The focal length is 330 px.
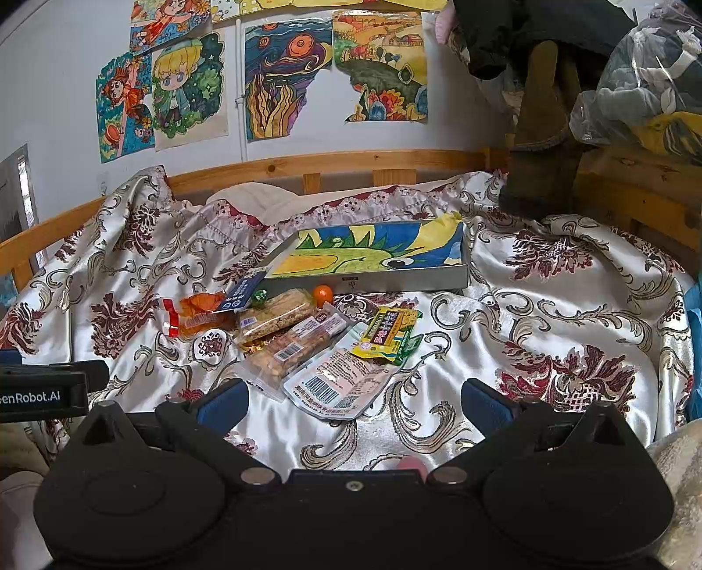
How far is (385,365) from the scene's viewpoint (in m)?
0.347

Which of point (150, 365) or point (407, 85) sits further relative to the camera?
point (407, 85)

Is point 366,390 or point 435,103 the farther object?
point 435,103

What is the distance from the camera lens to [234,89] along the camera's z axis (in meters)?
0.759

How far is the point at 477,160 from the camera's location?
824 millimetres

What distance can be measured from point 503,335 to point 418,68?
0.802 meters

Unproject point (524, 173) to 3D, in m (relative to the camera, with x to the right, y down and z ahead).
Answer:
(0.290, -0.222, 0.480)

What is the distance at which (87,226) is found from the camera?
54.5 centimetres

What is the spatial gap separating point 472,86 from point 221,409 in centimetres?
102.8

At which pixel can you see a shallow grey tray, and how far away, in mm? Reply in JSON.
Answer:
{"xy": [395, 281], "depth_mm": 458}

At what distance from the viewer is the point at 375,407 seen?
27.9 centimetres

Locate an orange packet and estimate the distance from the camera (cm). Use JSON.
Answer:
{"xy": [198, 309], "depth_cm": 41.5}

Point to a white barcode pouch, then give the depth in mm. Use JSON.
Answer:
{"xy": [338, 382], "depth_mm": 330}

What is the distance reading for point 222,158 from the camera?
2.802 ft

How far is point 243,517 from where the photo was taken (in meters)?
0.044

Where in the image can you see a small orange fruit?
(324,295)

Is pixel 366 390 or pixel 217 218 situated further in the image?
pixel 217 218

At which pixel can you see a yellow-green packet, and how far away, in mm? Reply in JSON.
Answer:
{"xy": [388, 336], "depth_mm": 373}

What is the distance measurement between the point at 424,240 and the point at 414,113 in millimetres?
460

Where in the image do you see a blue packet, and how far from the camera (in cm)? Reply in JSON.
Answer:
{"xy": [244, 290], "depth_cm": 44.0}

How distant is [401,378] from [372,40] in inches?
35.85

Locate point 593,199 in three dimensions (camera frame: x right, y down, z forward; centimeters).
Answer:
(43.8, -19.0, 46.5)

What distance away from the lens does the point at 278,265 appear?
2.079ft
